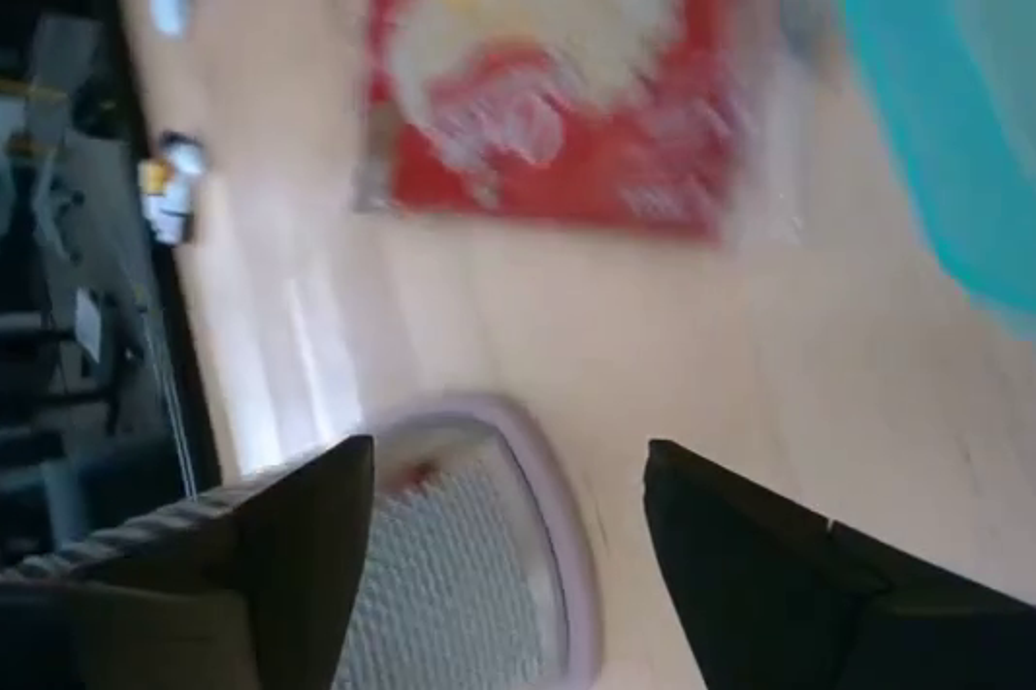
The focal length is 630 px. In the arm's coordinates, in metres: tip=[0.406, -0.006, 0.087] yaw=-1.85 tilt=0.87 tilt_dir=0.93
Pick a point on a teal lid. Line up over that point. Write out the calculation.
Teal lid: at (986, 134)
Going straight down, the gripper lands at: (740, 405)
Offset right in the image ≈ 0.050 m
Offset up in the image ≈ 0.063 m
Image right, in the arm's axes = (cos(yaw), sin(yaw)) = (cos(-1.85), sin(-1.85)) = (-0.276, -0.961)
Image up, in the arm's axes = (-sin(yaw), cos(yaw)) = (0.961, -0.276)
Move = offset right · image right + offset up · image up = 0.050 · (-0.276, -0.961) + 0.063 · (0.961, -0.276) = (0.047, -0.065) m
Target = tip + move = (0.406, -0.006) + (0.047, -0.065) = (0.453, -0.071) m
Distance to move = √(0.047² + (-0.065)²) = 0.080 m
Lined up before moving (within 0.02 m)? 0.080 ≥ 0.02, so no
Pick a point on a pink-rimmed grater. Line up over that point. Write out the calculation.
Pink-rimmed grater: at (462, 563)
Going straight down, the gripper lands at: (740, 405)
Offset right in the image ≈ -0.057 m
Offset up in the image ≈ -0.048 m
Image right, in the arm's axes = (cos(yaw), sin(yaw)) = (cos(-1.85), sin(-1.85)) = (-0.276, -0.961)
Image up, in the arm's axes = (-sin(yaw), cos(yaw)) = (0.961, -0.276)
Move = offset right · image right + offset up · image up = -0.057 · (-0.276, -0.961) + (-0.048) · (0.961, -0.276) = (-0.030, 0.068) m
Target = tip + move = (0.406, -0.006) + (-0.030, 0.068) = (0.376, 0.062) m
Distance to move = √((-0.030)² + 0.068²) = 0.074 m
Lined up before moving (within 0.02 m)? 0.074 ≥ 0.02, so no
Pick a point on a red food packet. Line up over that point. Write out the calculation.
Red food packet: at (559, 97)
Going straight down, the gripper lands at: (740, 405)
Offset right in the image ≈ -0.059 m
Offset up in the image ≈ 0.096 m
Image right, in the arm's axes = (cos(yaw), sin(yaw)) = (cos(-1.85), sin(-1.85)) = (-0.276, -0.961)
Image up, in the arm's axes = (-sin(yaw), cos(yaw)) = (0.961, -0.276)
Move = offset right · image right + offset up · image up = -0.059 · (-0.276, -0.961) + 0.096 · (0.961, -0.276) = (0.109, 0.030) m
Target = tip + move = (0.406, -0.006) + (0.109, 0.030) = (0.515, 0.024) m
Distance to move = √(0.109² + 0.030²) = 0.113 m
Lined up before moving (within 0.02 m)? 0.113 ≥ 0.02, so no
